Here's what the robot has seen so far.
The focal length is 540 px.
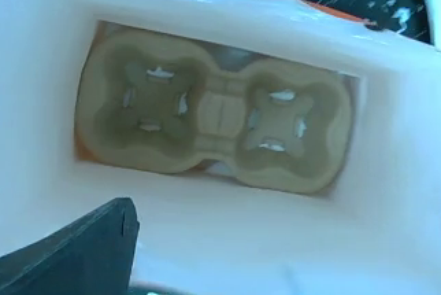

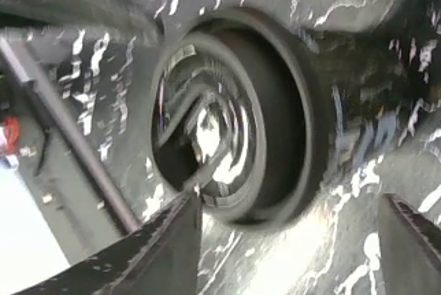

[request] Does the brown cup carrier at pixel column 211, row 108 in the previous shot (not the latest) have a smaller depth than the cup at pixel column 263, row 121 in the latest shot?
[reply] No
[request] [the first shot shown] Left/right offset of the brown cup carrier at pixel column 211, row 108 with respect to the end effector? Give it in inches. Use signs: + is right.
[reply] -2.5
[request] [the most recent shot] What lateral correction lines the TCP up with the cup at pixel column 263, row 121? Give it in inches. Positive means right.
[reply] -0.3
